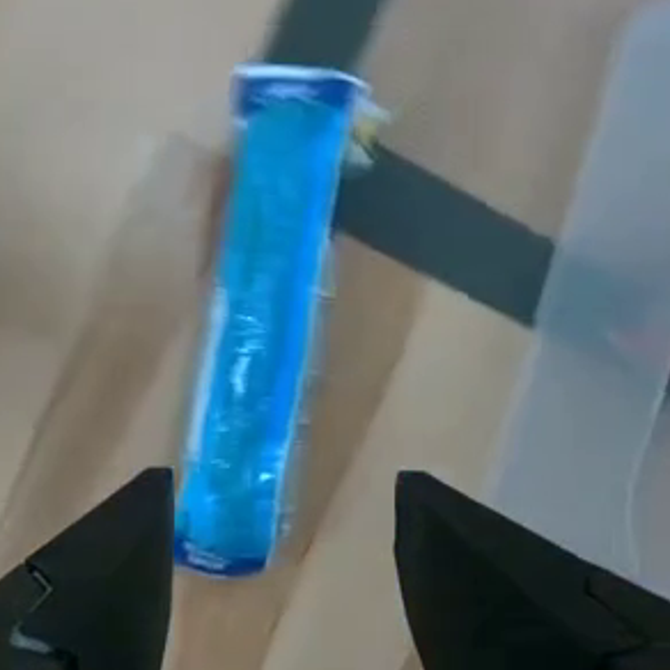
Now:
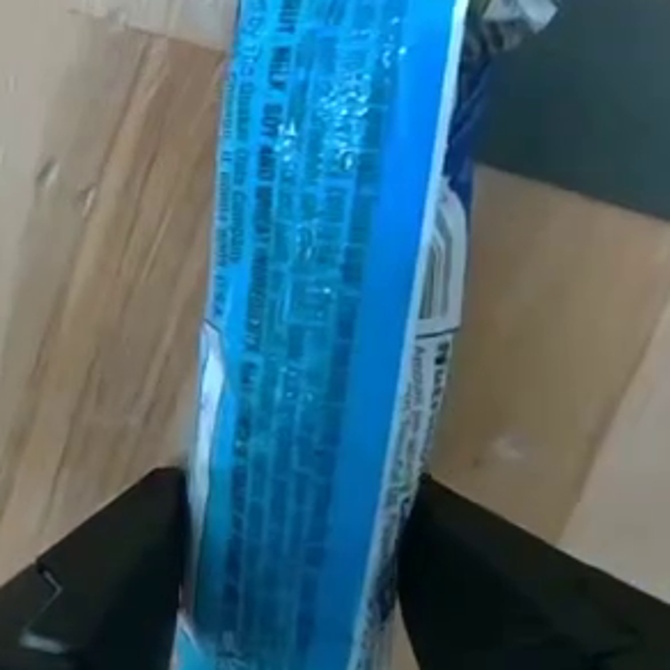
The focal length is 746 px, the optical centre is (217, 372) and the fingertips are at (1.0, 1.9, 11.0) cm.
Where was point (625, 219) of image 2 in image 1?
[399, 266]
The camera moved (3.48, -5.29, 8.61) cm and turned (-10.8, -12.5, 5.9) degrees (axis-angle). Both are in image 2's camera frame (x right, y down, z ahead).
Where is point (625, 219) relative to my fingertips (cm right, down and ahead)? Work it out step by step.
In image 1: (399, 266)
Lens distortion: small
With the camera's turn undone = (399, 266) rotated by (10.8, 12.5, -5.9) degrees = (577, 71)
Disparity in y = 71 - 219 = -148 px
Pixels from centre = 71 - 372 = -301 px
Depth = (focal length · move down - pixels from centre · move ahead) / disparity = (746 · (-5.29) - (-301) · 8.61) / (-148) = (-3946.34 - (-2591.61)) / (-148) = -1354.73 / (-148) = 9.2 cm
Right of the camera = (x - centre x) · depth / focal length = (625 - 217) · 9.2 / 746 = 5.0 cm
Down from the camera = (y - centre y) · depth / focal length = (219 - 372) · 9.2 / 746 = -1.9 cm
From the fingertips = (right, down, depth) - fingertips = (5.0, -1.9, 9.2) - (1.0, 1.9, 11.0) = (4.0, -3.8, -1.8) cm
Would the fingertips close on that exact spot? no
